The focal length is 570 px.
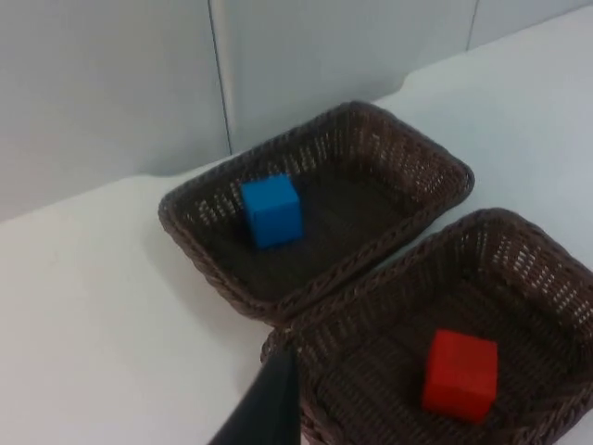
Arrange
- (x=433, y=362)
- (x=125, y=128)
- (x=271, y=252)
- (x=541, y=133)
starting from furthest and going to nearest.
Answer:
(x=541, y=133) > (x=125, y=128) > (x=271, y=252) > (x=433, y=362)

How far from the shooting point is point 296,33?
0.69m

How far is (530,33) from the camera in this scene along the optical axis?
3.008 ft

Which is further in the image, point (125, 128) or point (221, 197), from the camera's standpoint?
point (125, 128)

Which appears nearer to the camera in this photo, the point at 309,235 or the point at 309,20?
the point at 309,235

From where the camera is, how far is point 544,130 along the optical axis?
75.2 cm

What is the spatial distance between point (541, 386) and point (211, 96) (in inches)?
18.65

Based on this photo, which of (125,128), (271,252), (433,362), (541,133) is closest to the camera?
(433,362)

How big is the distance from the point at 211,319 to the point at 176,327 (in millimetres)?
35

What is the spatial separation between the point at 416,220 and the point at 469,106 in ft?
1.03

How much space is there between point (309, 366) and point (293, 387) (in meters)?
0.41

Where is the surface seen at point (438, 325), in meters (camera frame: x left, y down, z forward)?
(-0.130, 0.088, 0.537)

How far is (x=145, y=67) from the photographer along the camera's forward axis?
619 millimetres

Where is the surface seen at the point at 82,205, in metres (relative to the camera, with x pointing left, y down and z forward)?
(0.255, -0.032, 0.669)

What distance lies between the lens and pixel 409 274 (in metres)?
0.53

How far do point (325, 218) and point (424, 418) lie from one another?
0.24m

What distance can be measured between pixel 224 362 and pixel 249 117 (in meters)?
0.34

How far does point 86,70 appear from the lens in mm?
588

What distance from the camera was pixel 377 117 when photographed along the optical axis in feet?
2.17

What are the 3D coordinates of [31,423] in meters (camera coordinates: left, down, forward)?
(0.231, 0.164, 0.494)

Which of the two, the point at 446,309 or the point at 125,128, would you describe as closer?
the point at 446,309

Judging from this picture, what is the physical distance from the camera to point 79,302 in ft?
1.90

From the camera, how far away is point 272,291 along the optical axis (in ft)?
1.83
